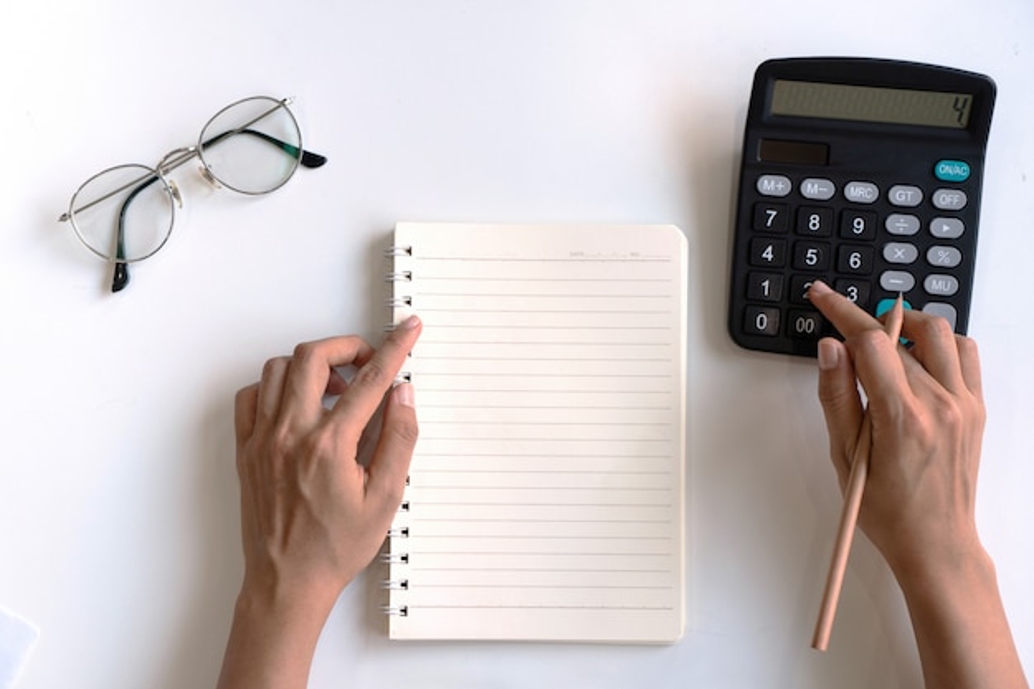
The glasses lens near (251, 146) is roughly five centimetres across.
The span of the spiral notebook near (542, 435) from edge to edge is thirteen centimetres.
From the lens, the spiral notebook near (542, 435) is about sixty-five centimetres away.
Physically, the notebook spiral binding near (405, 375) is about eighteen centimetres in length.
The true width of the calculator near (854, 194) is thirteen centimetres.
The physical length of the spiral notebook near (542, 435) comes to roughly twenty-one centimetres.
